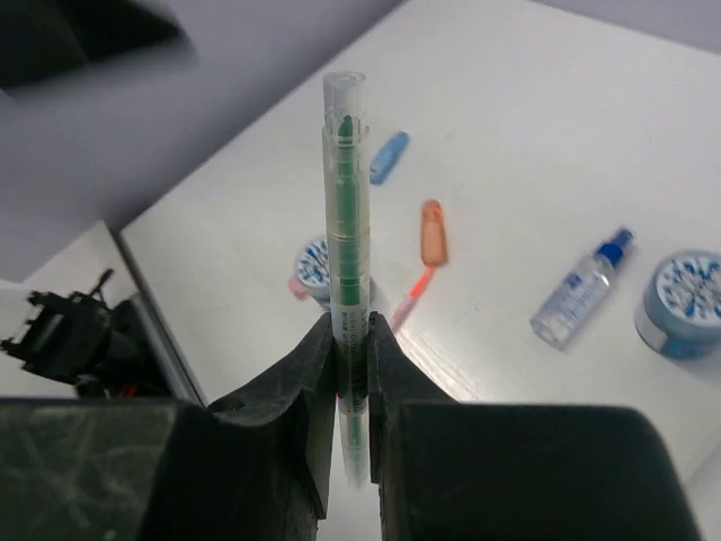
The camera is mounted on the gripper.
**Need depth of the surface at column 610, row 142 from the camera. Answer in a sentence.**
From the lens, the surface at column 610, row 142 is about 19.3 inches away.

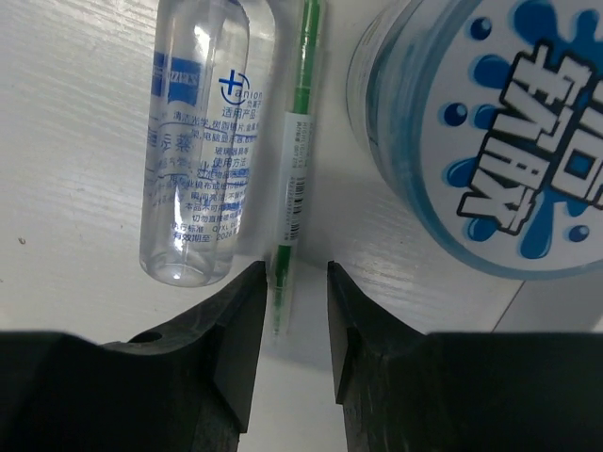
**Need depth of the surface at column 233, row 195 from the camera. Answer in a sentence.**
From the lens, the surface at column 233, row 195 is about 4.7 inches away.

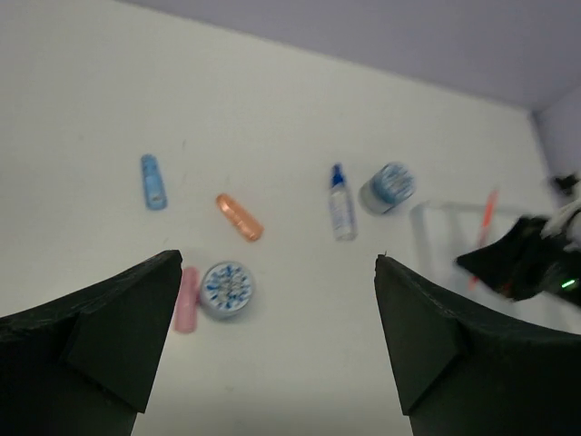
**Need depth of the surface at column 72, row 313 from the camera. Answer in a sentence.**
From the lens, the surface at column 72, row 313 is about 3.2 inches away.

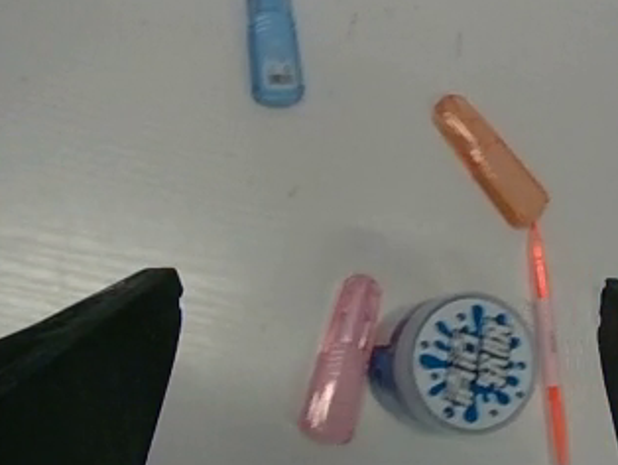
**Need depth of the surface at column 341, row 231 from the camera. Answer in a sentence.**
From the lens, the surface at column 341, row 231 is about 16.1 inches away.

